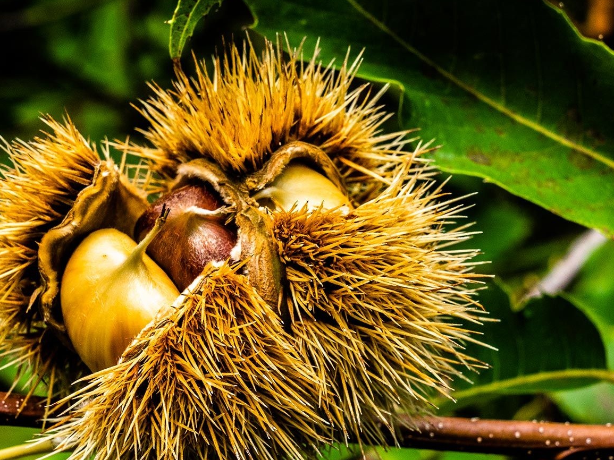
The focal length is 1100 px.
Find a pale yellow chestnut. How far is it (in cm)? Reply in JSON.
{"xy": [111, 295], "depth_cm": 19.1}
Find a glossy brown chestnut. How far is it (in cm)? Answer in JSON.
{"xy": [187, 232], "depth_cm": 19.8}
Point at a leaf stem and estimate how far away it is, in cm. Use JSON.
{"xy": [588, 375], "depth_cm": 26.2}
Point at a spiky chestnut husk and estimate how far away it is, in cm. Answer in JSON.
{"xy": [266, 296], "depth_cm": 19.4}
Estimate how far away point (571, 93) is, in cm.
24.2
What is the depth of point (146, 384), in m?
0.19
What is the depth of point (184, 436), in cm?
19.0
